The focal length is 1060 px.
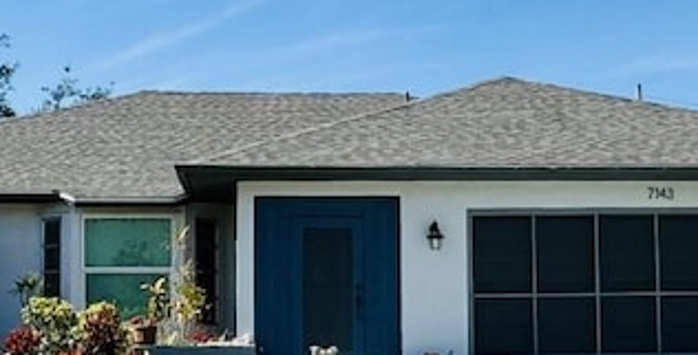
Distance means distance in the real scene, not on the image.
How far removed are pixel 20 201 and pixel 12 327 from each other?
6.11ft

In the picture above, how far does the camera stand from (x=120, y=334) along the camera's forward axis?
12.7m

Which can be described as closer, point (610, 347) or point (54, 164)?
point (610, 347)

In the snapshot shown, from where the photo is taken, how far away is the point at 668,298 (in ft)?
45.1

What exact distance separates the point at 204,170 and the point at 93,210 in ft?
10.4

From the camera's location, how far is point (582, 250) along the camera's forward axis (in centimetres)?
1373

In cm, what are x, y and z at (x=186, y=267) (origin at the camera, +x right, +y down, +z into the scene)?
(-223, 124, 1444)

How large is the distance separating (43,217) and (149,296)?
2.05 meters

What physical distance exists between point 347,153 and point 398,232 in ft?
3.90

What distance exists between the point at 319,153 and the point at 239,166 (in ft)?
3.65

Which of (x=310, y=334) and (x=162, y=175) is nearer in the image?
(x=310, y=334)

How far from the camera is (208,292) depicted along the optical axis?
1575cm

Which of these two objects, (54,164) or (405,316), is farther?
(54,164)

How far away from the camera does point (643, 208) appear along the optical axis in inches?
538

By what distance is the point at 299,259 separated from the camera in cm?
1332

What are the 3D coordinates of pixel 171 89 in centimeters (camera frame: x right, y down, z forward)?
(-359, -178, 2148)

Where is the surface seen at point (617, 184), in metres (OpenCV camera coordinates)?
(3.41, 0.09, 13.62)

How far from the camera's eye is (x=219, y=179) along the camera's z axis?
1322cm

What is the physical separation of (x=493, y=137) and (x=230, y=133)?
5874 mm

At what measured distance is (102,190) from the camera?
15.3m

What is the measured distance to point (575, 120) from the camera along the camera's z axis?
15327mm
